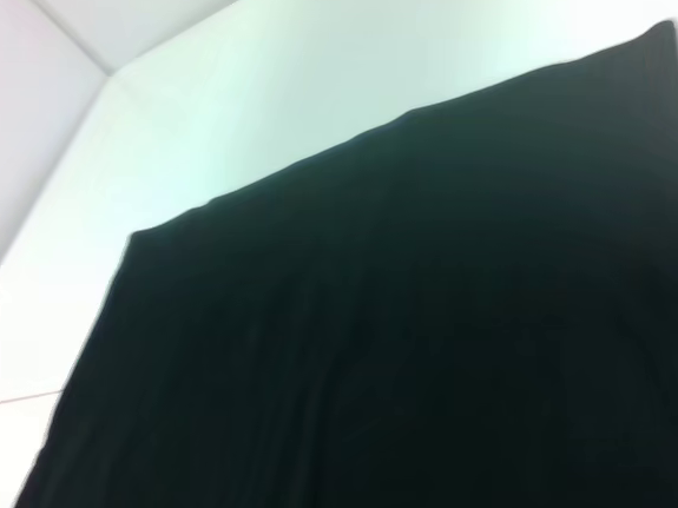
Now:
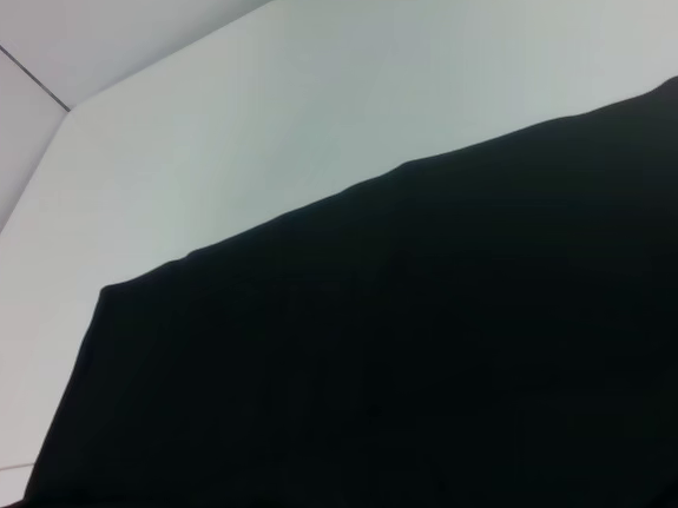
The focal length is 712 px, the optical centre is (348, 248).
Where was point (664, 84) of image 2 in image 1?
[650, 30]
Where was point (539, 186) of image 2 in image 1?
[526, 129]
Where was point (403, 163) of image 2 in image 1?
[407, 111]
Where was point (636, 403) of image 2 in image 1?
[590, 318]
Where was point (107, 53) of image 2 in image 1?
[145, 19]
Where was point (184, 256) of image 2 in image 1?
[205, 203]
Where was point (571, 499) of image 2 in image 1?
[525, 401]
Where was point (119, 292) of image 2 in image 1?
[146, 237]
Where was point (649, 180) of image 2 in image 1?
[626, 120]
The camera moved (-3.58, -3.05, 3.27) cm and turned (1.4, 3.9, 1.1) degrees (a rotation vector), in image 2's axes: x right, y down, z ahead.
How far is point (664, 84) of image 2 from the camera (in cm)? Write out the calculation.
In image 1: (650, 30)
Lens distortion: small
Corrected for the turn = (650, 30) rotated by (-1.4, -3.9, -1.1) degrees = (589, 49)
Parallax in x = 589 - 664 = -75 px
Pixels from centre = 589 - 348 = 241 px
Depth = (focal length * move right - pixels from centre * move ahead) / parallax = (712 * (-3.58) - 241 * 3.27) / (-75) = (-2548.96 - 788.07) / (-75) = -3337.03 / (-75) = 44.5 cm
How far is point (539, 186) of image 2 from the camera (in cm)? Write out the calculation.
In image 1: (526, 129)
Lens distortion: small
Corrected for the turn = (526, 129) rotated by (-1.4, -3.9, -1.1) degrees = (473, 146)
Parallax in x = 473 - 539 = -66 px
Pixels from centre = 473 - 348 = 125 px
Depth = (focal length * move right - pixels from centre * move ahead) / parallax = (712 * (-3.58) - 125 * 3.27) / (-66) = (-2548.96 - 408.75) / (-66) = -2957.71 / (-66) = 44.8 cm
